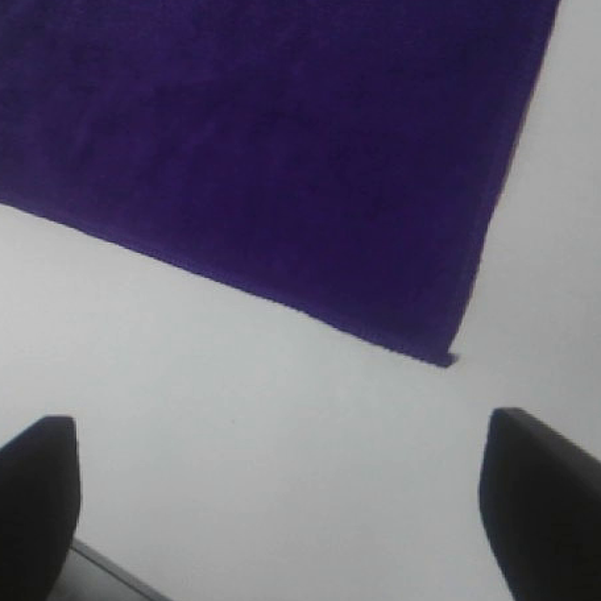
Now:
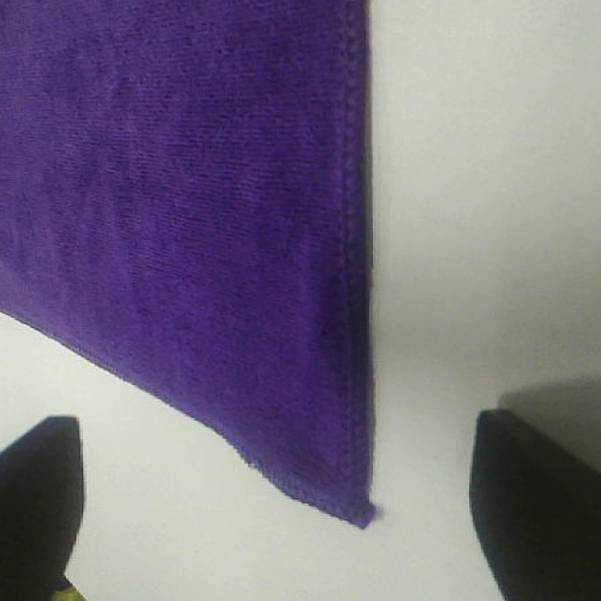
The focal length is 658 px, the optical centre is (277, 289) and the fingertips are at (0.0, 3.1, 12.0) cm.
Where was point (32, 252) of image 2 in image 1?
[102, 156]
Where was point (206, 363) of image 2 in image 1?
[316, 259]
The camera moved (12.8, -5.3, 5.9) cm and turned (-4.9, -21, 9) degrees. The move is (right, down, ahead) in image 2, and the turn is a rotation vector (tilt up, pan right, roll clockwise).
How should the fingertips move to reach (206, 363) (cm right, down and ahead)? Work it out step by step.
Match in image 1: (316, 259)
Lens distortion: small
With the camera's turn undone = (316, 259) rotated by (4.9, 21, -9) degrees = (565, 169)
Parallax in x = 565 - 206 = 359 px
Pixels from centre = 565 - 277 = 288 px
Depth = (focal length * move right - pixels from centre * move ahead) / parallax = (658 * 12.8 - 288 * 5.9) / 359 = (8422.4 - 1699.2) / 359 = 6723.2 / 359 = 18.7 cm
Right of the camera = (x - centre x) * depth / focal length = (206 - 277) * 18.7 / 658 = -2.0 cm
Down from the camera = (y - centre y) * depth / focal length = (363 - 289) * 18.7 / 658 = 2.1 cm
Offset = (right, down, depth) - fingertips = (-2.0, 2.1, 18.7) - (0.0, 3.1, 12.0) = (-2.0, -1.0, 6.7) cm
Is that point where the fingertips would close? no
